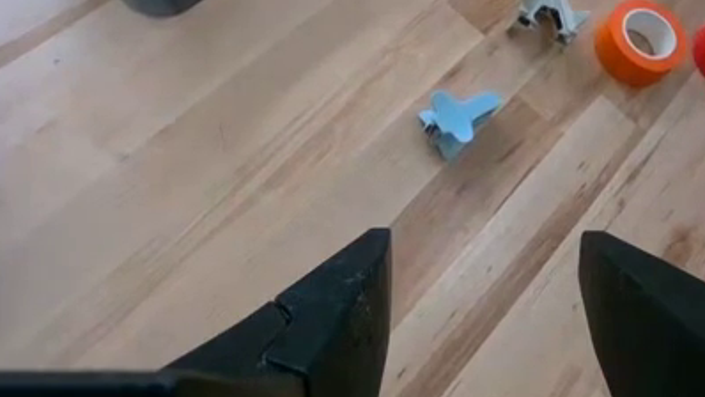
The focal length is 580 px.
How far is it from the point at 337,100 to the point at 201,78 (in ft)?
0.276

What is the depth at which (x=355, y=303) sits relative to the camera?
7.6cm

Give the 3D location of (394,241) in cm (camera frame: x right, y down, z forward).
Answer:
(2.6, 2.6, 34.9)

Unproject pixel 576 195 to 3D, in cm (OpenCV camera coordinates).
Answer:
(15.0, -0.1, 37.0)

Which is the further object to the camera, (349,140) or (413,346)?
(349,140)

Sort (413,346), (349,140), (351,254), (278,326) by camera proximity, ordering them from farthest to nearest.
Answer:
(349,140) → (413,346) → (351,254) → (278,326)

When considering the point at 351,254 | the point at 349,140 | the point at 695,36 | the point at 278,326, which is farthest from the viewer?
the point at 695,36

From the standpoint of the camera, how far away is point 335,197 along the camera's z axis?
353 mm

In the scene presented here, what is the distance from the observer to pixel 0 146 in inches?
13.49

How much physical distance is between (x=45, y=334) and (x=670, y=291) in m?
0.318

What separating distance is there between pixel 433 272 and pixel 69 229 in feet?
0.662

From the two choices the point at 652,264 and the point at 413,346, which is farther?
the point at 413,346

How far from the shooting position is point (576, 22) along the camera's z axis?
41.0 cm

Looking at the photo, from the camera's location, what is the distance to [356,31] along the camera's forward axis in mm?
388

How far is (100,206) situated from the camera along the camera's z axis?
338 millimetres

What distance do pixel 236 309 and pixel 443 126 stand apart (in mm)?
158

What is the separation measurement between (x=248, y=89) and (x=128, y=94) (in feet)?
0.226

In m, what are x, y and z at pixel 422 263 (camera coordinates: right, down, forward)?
(0.043, 0.039, 0.347)

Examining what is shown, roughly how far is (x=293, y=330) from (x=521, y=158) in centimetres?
33.0

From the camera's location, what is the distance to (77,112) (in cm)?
35.3

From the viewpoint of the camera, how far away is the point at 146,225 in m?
0.338

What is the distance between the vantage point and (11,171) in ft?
1.113
